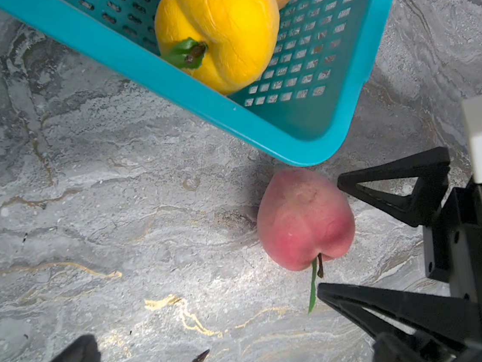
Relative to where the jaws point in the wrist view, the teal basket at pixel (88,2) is 106 millimetres up.
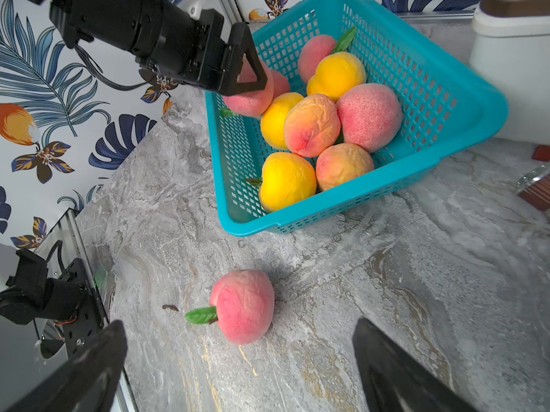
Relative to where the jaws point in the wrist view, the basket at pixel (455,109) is 64 millimetres up.
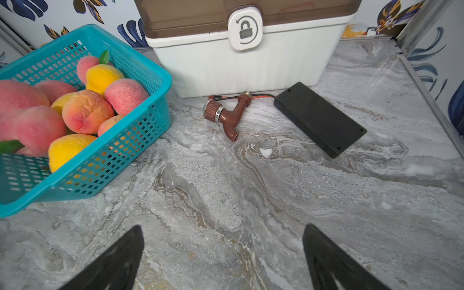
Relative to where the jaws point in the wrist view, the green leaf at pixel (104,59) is 79 millimetres up.
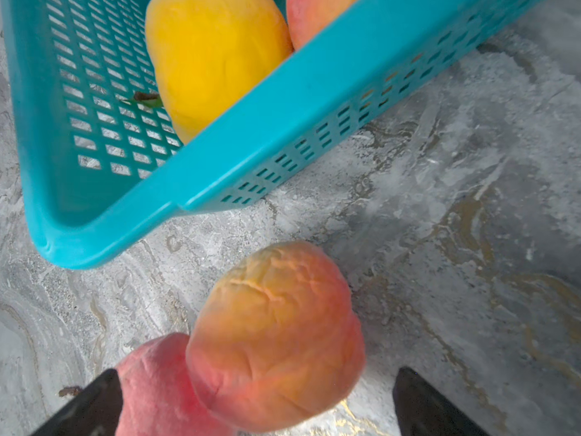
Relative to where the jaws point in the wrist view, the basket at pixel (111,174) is 52 millimetres up.
